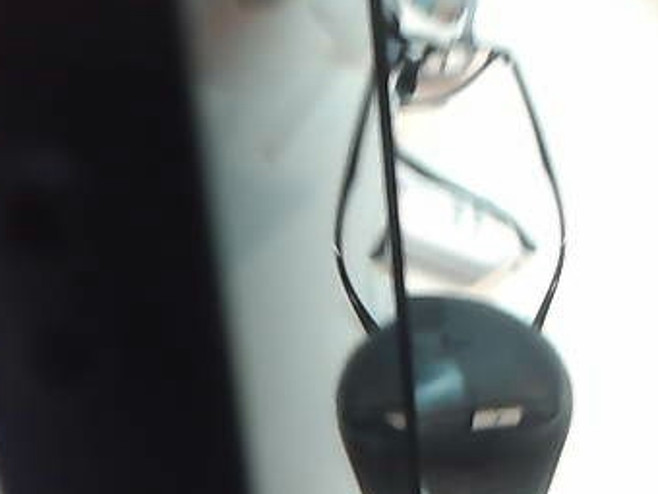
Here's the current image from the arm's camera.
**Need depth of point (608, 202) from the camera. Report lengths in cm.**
about 47.0 cm

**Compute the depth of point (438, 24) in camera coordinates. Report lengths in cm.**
about 48.4 cm

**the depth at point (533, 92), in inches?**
about 19.7 in

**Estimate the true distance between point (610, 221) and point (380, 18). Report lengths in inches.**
about 6.4 in

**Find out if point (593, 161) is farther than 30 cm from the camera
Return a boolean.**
true

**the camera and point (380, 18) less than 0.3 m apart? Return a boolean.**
false

